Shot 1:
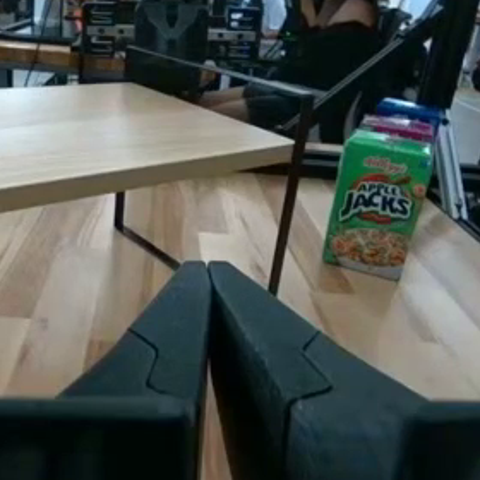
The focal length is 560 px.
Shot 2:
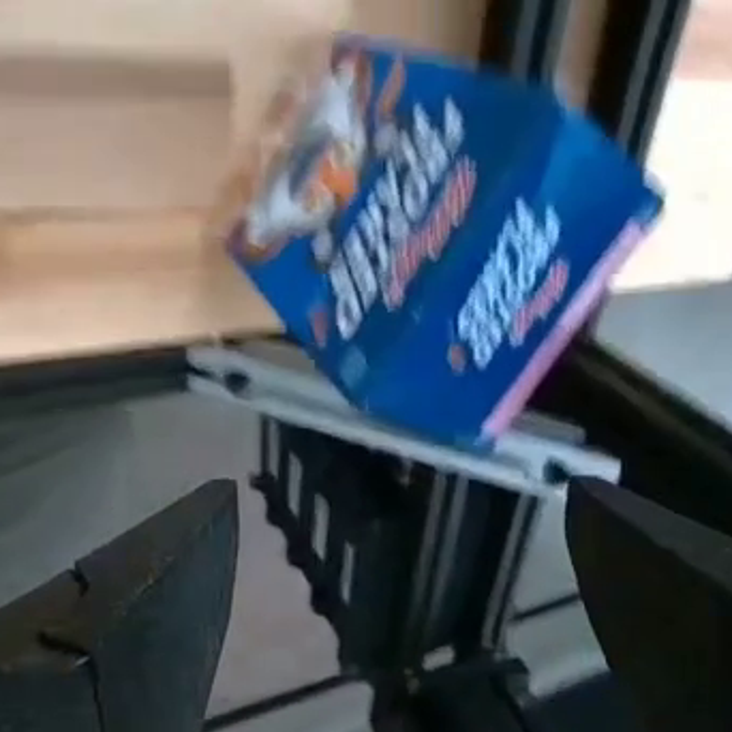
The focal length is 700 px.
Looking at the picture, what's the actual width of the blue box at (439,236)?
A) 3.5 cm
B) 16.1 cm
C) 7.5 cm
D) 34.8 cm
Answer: C
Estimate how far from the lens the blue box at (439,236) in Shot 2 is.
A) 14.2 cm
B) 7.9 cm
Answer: A
